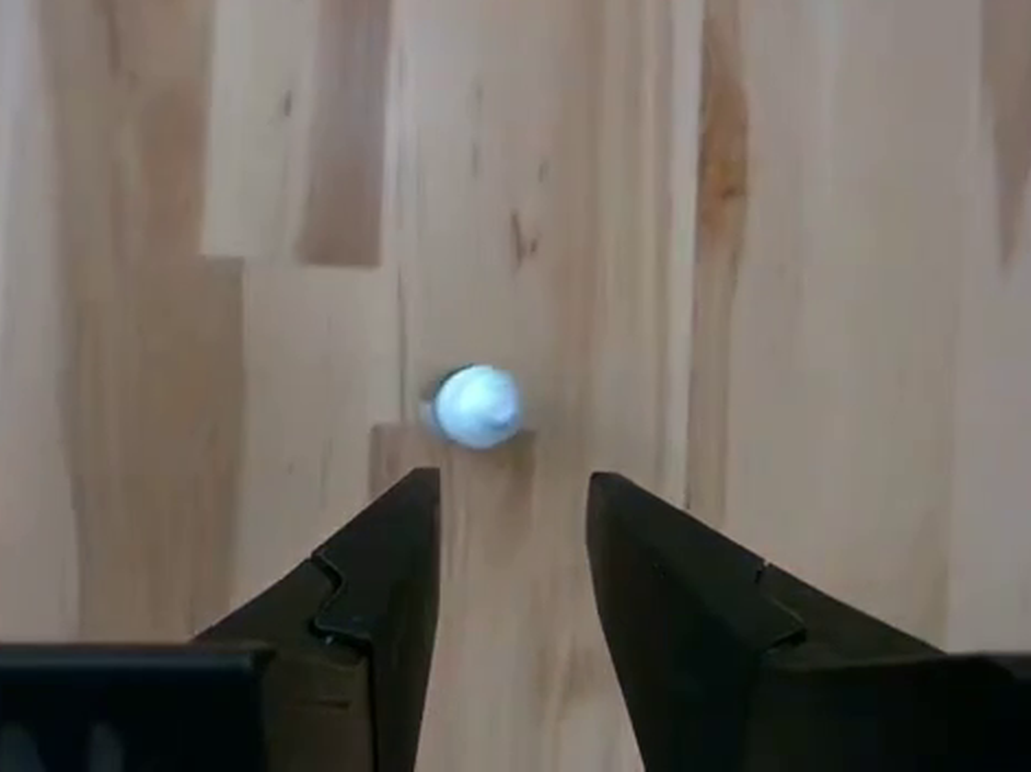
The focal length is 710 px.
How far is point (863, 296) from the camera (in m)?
0.217
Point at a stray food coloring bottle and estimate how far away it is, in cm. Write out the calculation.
Position in the image: (476, 405)
Edge pixels: (427, 407), (519, 407)
Apparent size = 519 - 427 = 92 px
True size ~ 2.4 cm
Distance from the camera = focal length * true size / apparent size = 710 * 2.4 / 92 = 18.5 cm
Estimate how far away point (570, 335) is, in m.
0.195
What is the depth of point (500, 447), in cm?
19.0
